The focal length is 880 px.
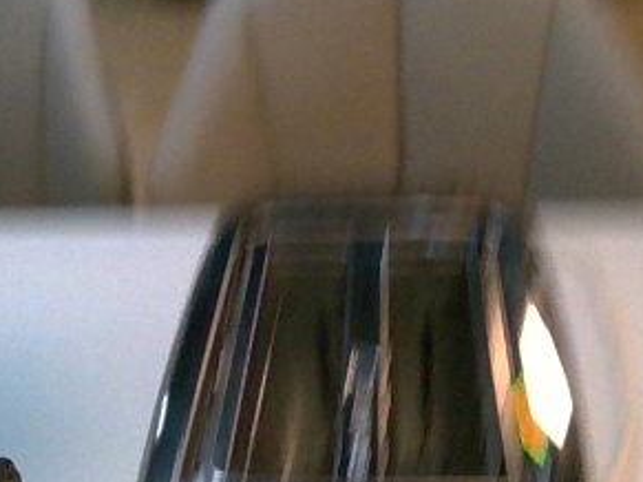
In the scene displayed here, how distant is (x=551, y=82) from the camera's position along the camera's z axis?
87.4cm

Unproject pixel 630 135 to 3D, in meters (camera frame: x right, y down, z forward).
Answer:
(0.283, -0.095, 0.815)

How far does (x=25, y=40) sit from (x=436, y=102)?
0.439 m

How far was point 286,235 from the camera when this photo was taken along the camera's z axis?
1.223 feet

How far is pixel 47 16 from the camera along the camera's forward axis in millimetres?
919

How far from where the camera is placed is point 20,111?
38.61 inches

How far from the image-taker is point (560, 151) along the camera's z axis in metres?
0.879

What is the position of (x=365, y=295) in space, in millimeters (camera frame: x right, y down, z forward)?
(17, 21, 332)

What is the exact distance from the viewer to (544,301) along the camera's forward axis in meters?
0.327

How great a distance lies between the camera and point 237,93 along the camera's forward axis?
86.7cm

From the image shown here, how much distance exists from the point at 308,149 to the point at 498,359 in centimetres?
64.5

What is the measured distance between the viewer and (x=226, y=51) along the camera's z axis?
0.852 meters

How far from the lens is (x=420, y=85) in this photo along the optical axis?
92.1 centimetres

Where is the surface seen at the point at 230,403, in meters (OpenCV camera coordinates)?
(-0.031, 0.056, 0.297)

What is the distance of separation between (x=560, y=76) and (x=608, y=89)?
0.056m

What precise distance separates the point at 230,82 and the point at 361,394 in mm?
607

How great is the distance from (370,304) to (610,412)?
25.2cm
